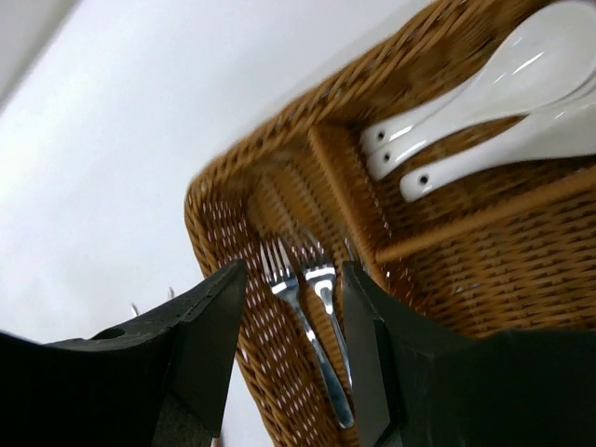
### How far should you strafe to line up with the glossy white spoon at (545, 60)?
0.122 m to the right

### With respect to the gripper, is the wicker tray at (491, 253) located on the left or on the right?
Right

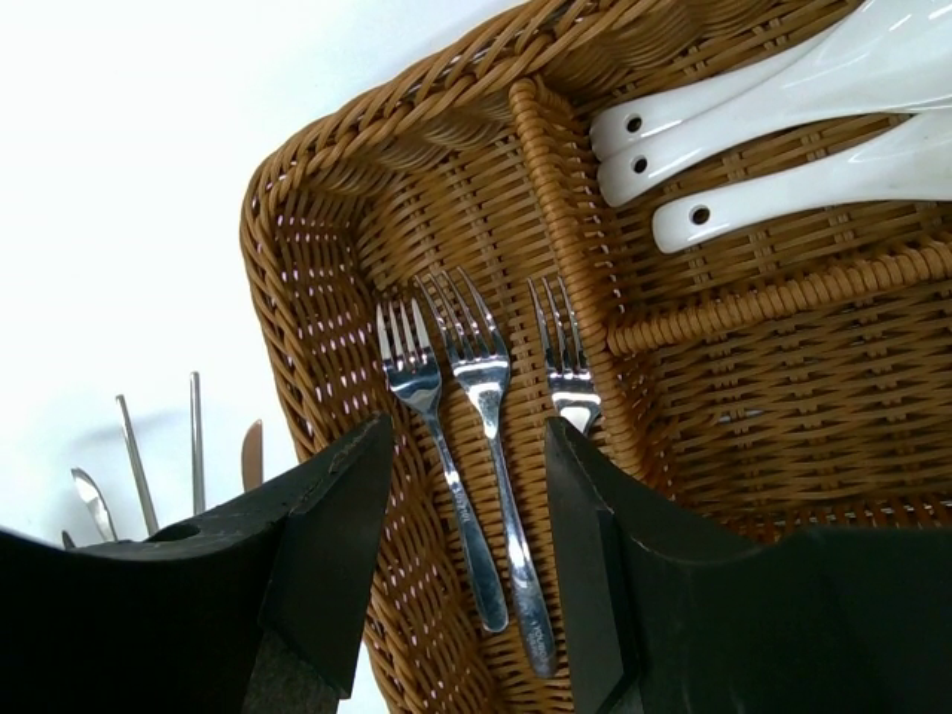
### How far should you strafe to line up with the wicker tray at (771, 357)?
0.108 m to the right

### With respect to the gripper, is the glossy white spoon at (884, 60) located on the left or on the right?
Right

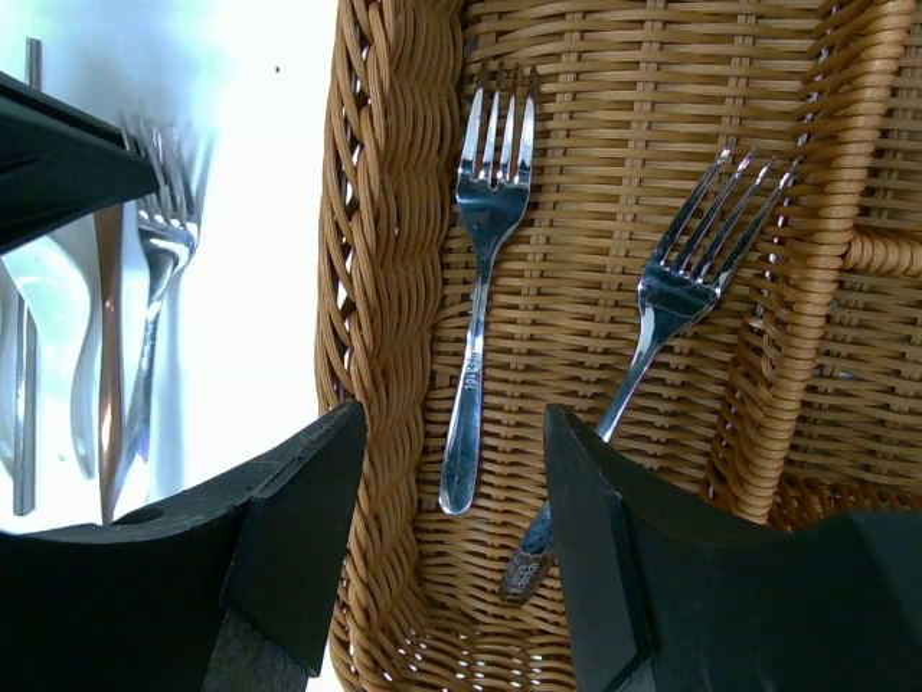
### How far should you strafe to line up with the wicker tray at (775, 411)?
0.084 m to the right

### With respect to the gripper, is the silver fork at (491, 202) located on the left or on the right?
Right

